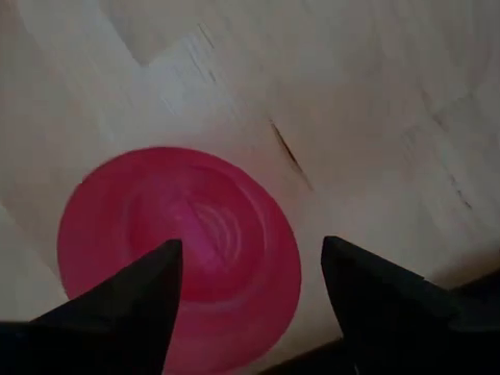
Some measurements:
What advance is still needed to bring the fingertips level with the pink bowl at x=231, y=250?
Roughly 0.069 m.
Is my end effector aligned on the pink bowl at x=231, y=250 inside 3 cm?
No.
